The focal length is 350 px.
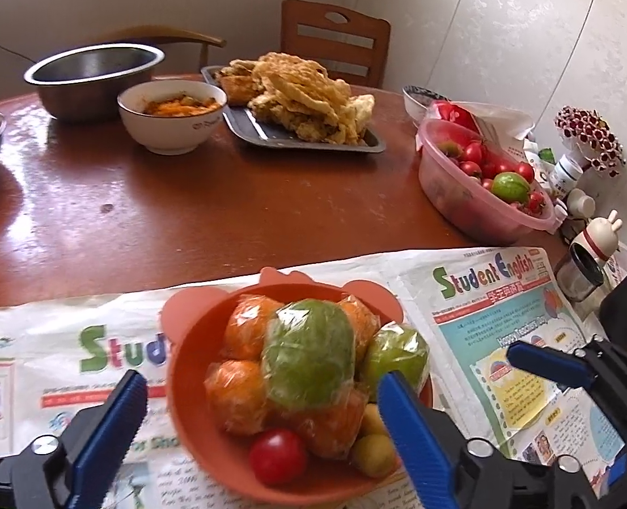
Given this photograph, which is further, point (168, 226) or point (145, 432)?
point (168, 226)

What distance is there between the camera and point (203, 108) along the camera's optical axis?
0.35 m

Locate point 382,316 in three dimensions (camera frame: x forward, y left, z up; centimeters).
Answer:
(23.1, -4.7, -4.1)

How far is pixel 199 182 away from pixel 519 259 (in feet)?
1.20

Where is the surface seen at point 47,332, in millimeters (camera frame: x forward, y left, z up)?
(168, 166, -46)

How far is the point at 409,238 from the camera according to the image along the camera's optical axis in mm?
348

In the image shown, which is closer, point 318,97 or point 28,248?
point 28,248

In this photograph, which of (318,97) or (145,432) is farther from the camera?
(318,97)

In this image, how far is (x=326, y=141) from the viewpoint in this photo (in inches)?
16.70

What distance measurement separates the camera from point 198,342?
181mm

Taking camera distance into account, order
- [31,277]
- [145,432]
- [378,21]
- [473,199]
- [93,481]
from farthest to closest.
[378,21], [473,199], [31,277], [145,432], [93,481]

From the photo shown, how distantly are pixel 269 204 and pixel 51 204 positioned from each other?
0.672 ft

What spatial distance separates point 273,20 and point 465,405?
1.30 m

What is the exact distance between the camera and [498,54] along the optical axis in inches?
30.42

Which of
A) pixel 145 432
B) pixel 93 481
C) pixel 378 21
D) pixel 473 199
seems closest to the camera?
pixel 93 481

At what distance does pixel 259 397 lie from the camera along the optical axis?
15.5 cm

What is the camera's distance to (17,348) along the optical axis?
15.4cm

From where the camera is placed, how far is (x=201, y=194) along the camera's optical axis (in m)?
0.31

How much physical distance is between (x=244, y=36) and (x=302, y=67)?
0.88m

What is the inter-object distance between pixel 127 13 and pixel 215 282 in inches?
42.22

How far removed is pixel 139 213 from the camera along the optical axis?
268 millimetres

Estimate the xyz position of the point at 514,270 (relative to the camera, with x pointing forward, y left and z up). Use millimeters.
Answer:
(356, -234, -12)

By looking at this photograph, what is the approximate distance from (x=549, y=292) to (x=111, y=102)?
22.74 inches
